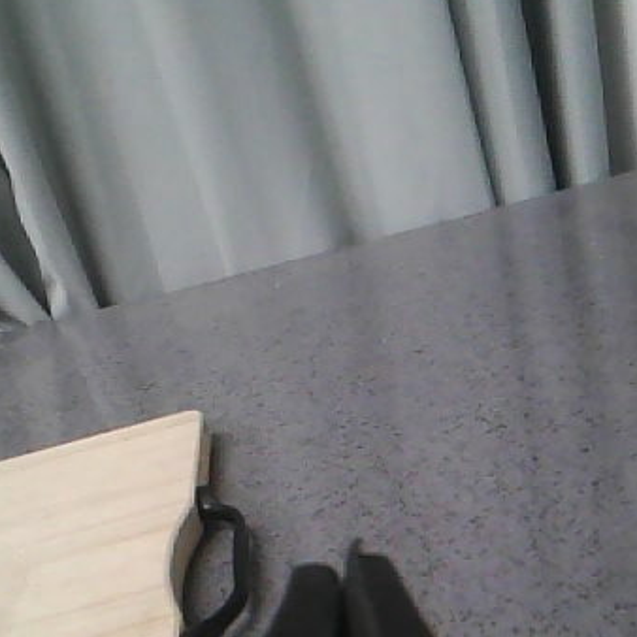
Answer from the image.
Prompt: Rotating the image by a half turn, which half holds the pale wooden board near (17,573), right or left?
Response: right

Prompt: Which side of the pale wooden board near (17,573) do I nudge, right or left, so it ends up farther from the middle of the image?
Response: right

